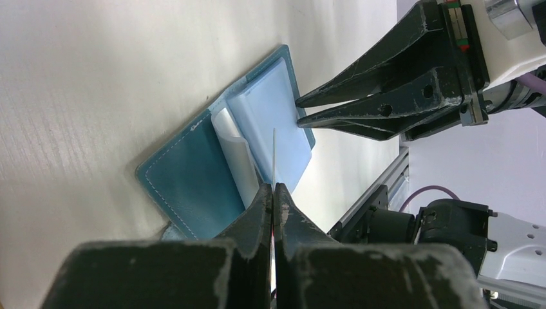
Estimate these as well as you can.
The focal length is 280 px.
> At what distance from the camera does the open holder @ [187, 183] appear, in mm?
164mm
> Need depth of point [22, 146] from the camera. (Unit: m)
0.106m
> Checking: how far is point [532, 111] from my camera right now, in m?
0.495m
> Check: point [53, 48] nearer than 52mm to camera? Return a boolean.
false
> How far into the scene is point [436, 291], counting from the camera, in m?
0.030m
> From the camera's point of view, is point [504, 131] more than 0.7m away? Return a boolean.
false
